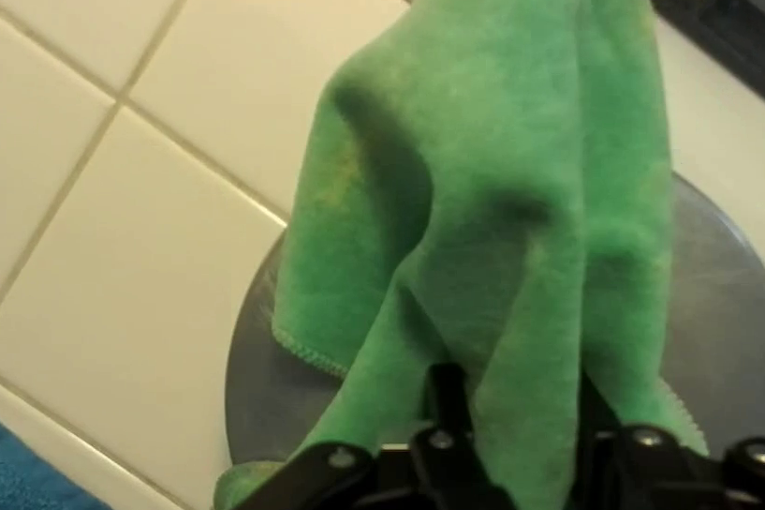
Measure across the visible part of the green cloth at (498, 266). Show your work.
Actual size ≈ 10.0 cm
Edge pixels: (276, 293), (671, 246)
Size in pixels = √((671 - 276)² + (293 - 246)²) = 398 px
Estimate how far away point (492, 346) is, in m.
0.150
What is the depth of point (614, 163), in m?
0.146
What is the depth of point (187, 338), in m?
0.249
